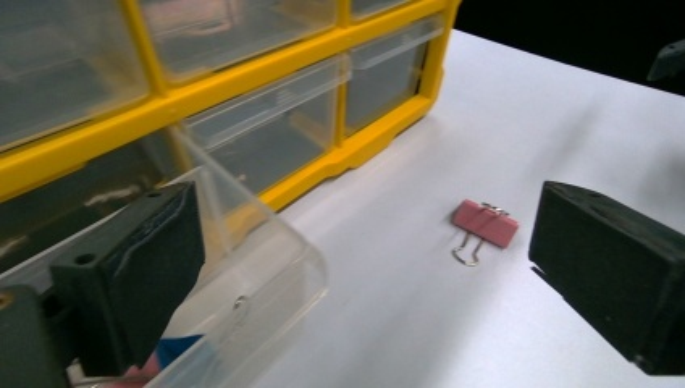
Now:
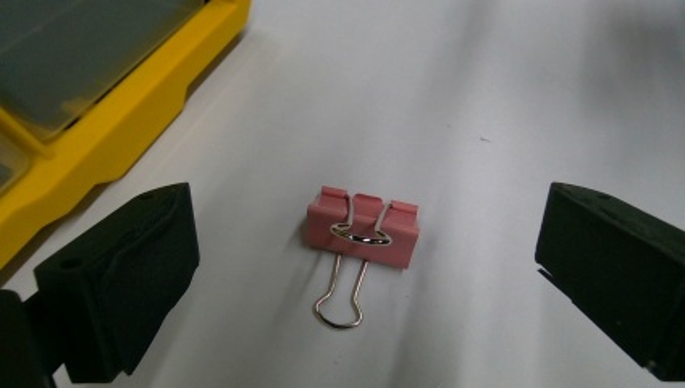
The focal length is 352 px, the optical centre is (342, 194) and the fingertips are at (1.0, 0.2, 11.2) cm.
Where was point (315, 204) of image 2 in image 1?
[462, 203]
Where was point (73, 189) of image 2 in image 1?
[342, 166]
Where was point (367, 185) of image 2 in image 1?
[490, 204]
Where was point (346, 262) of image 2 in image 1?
[472, 237]
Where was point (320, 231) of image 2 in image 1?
[464, 216]
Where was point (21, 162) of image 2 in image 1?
[329, 146]
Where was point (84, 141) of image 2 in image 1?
[353, 145]
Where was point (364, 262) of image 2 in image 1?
[482, 240]
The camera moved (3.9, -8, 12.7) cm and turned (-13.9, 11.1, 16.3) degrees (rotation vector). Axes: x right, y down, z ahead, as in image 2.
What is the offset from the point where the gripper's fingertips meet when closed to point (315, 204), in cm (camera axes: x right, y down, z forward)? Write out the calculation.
Match in image 1: (462, 203)
Lens distortion: small
With the camera's turn undone = (462, 203) rotated by (13.9, -11.1, -16.3) degrees = (379, 94)
Disparity in y = 94 - 204 = -110 px
Pixels from centre = 94 - 194 = -100 px
Depth = (focal length * move down - pixels from centre * move ahead) / disparity = (352 * (-8) - (-100) * 12.7) / (-110) = (-2816 - (-1270)) / (-110) = -1546 / (-110) = 14.1 cm
Right of the camera = (x - centre x) * depth / focal length = (315 - 342) * 14.1 / 352 = -1.1 cm
Down from the camera = (y - centre y) * depth / focal length = (204 - 194) * 14.1 / 352 = 0.4 cm
From the fingertips = (right, down, depth) - fingertips = (-1.1, 0.4, 14.1) - (1.0, 0.2, 11.2) = (-2.1, 0.2, 2.9) cm
Is that point where the fingertips would close? no
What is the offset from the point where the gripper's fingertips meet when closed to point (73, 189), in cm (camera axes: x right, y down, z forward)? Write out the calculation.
Match in image 1: (342, 166)
Lens distortion: small
With the camera's turn undone = (342, 166) rotated by (13.9, -11.1, -16.3) degrees = (250, 87)
Disparity in x = 250 - 73 = 177 px
Pixels from centre = 250 - 342 = -92 px
Depth = (focal length * move right - pixels from centre * move ahead) / disparity = (352 * 3.9 - (-92) * 12.7) / 177 = (1372.8 - (-1168.4)) / 177 = 2541.2 / 177 = 14.4 cm
Right of the camera = (x - centre x) * depth / focal length = (73 - 342) * 14.4 / 352 = -11.0 cm
Down from the camera = (y - centre y) * depth / focal length = (189 - 194) * 14.4 / 352 = -0.2 cm
From the fingertips = (right, down, depth) - fingertips = (-11.0, -0.2, 14.4) - (1.0, 0.2, 11.2) = (-12.0, -0.4, 3.2) cm
Is that point where the fingertips would close? no
